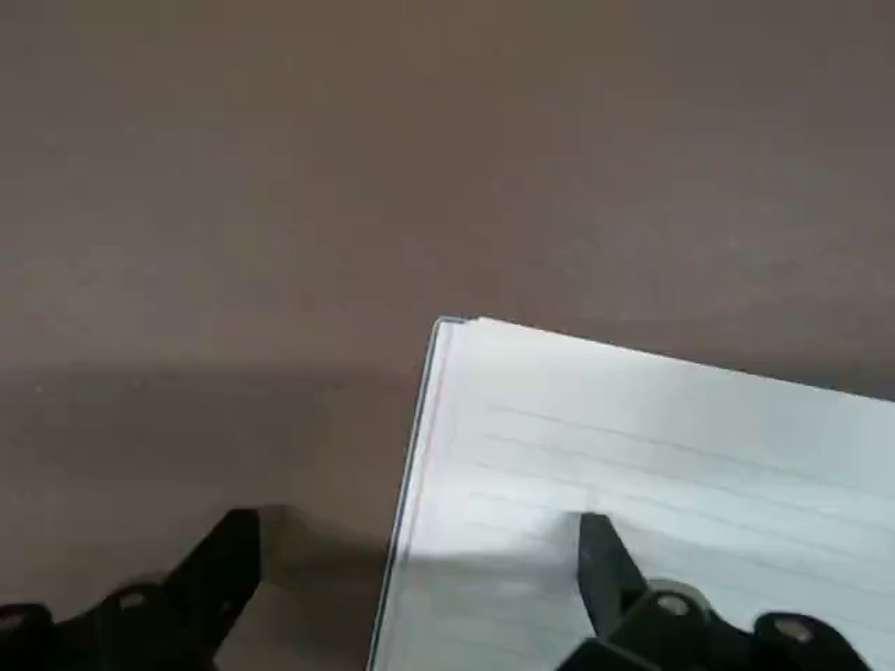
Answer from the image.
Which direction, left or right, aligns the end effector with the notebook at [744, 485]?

right

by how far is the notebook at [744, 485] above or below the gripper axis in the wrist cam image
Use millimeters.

up by 15 millimeters

